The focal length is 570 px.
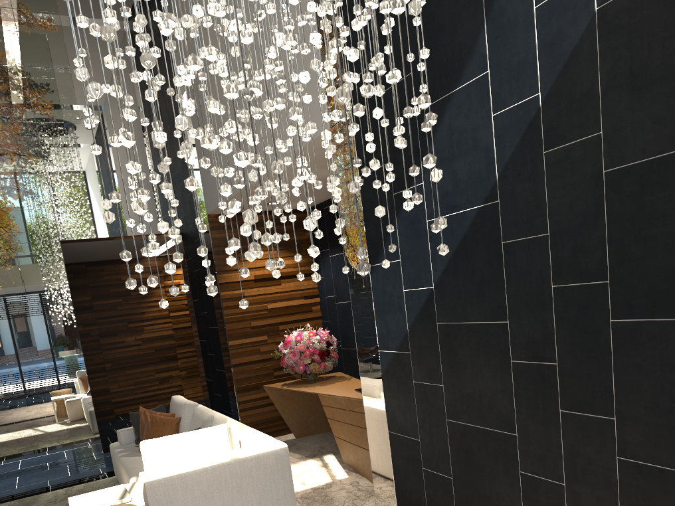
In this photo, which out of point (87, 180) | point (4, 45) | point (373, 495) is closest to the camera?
point (373, 495)

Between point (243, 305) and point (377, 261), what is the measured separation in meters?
1.64

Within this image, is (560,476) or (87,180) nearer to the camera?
(560,476)

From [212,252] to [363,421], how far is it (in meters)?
2.97

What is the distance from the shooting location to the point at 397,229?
3.50 meters

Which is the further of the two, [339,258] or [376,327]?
[339,258]

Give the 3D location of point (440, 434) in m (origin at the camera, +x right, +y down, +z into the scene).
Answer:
(0.61, 1.05, 3.23)

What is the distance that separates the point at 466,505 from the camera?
3044mm

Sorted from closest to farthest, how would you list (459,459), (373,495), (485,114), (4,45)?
(485,114) < (459,459) < (373,495) < (4,45)

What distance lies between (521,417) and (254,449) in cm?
205

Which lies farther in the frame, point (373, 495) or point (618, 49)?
point (373, 495)

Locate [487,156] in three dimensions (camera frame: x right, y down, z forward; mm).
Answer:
(693, -429, 2819)

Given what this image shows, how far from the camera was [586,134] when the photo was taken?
234cm

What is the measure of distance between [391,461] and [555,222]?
2.05 metres

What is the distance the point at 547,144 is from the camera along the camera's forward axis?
2509 mm

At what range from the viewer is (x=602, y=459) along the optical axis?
7.41 feet

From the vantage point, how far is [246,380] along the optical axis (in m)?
6.90

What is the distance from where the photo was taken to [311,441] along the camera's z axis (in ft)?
21.4

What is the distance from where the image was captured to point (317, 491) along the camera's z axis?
474cm

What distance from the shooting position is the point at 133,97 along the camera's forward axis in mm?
8134

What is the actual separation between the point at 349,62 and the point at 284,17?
146 centimetres

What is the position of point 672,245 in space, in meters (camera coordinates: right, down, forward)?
(1.15, -0.02, 2.03)

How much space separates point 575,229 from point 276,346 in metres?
5.19
